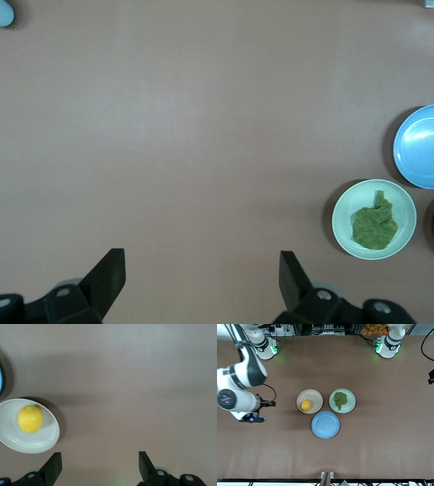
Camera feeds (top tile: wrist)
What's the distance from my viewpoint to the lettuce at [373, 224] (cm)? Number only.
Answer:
62.9
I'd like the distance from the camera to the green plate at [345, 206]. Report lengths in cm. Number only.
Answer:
63.7
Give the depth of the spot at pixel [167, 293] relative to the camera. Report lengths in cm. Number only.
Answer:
67.9
